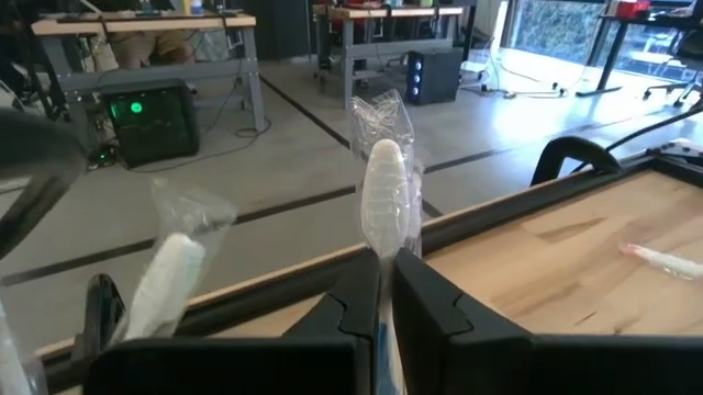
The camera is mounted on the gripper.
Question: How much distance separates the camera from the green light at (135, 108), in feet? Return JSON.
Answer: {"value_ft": 7.5}

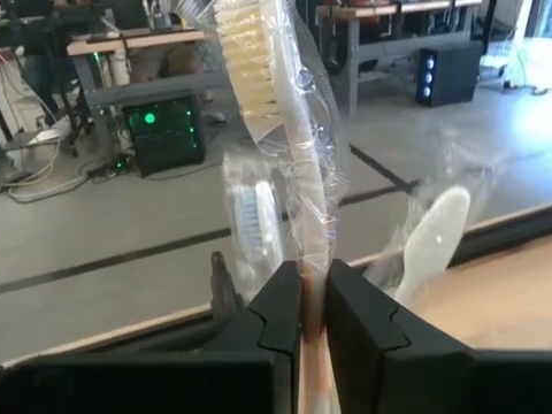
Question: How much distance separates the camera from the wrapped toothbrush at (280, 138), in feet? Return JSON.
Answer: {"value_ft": 0.3}

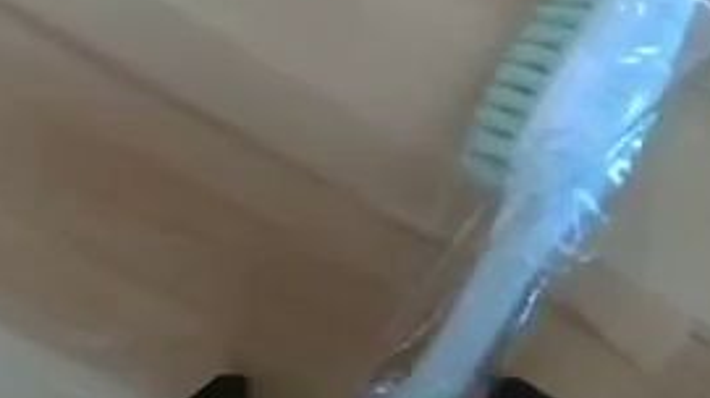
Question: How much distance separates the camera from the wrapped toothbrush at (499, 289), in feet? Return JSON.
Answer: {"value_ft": 0.4}

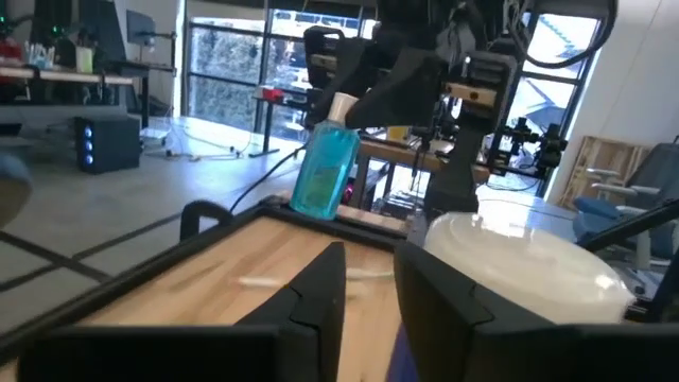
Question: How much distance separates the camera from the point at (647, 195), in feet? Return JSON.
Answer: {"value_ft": 6.9}

